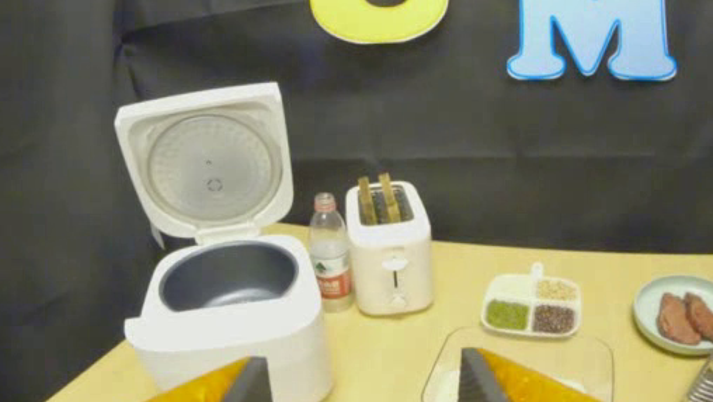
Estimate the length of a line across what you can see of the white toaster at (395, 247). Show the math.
Physical span ≈ 12.3 cm
Edge pixels: (351, 253), (429, 244)
Apparent span = √((429 − 351)² + (253 − 244)²) = 79 px
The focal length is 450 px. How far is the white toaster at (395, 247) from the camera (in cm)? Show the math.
Depth = focal length × physical span ÷ apparent span = 450 × 12.3 ÷ 79 = 70.1 cm
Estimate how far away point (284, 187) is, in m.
0.70
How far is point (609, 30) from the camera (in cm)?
76.9
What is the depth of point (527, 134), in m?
0.91
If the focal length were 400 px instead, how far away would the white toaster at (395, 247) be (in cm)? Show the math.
Depth = focal length × physical span ÷ apparent span = 400 × 12.3 ÷ 79 = 62.3 cm
